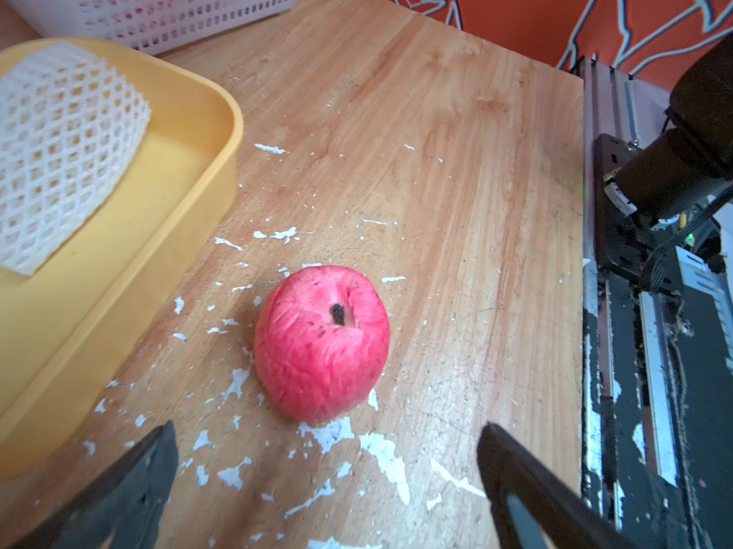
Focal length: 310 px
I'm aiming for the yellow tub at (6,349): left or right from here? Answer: In the photo, the yellow tub at (6,349) is found to the left of the gripper.
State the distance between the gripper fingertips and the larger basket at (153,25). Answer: The larger basket at (153,25) is located 37.1 centimetres from the end effector's fingertips.
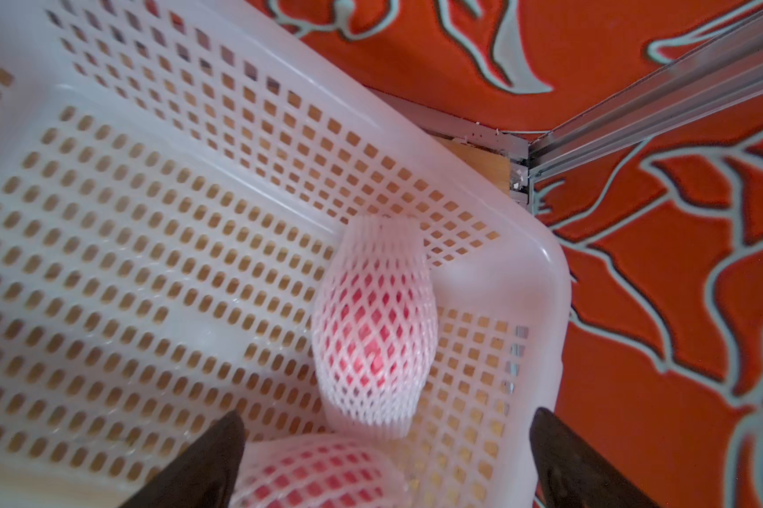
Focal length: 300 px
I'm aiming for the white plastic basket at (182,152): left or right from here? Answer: In the photo, the white plastic basket at (182,152) is found to the left of the gripper.
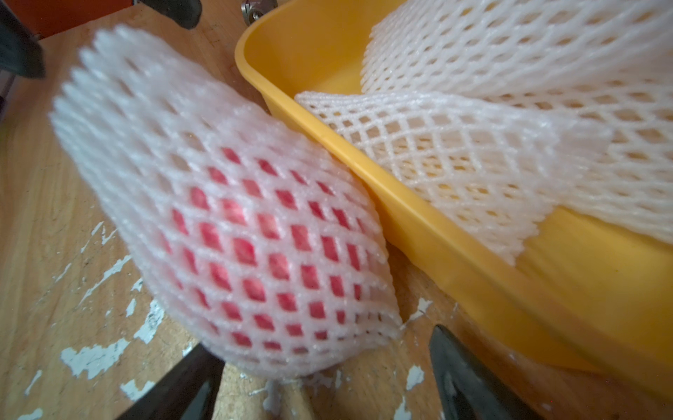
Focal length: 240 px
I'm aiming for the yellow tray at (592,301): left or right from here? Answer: In the photo, the yellow tray at (592,301) is found to the right of the gripper.
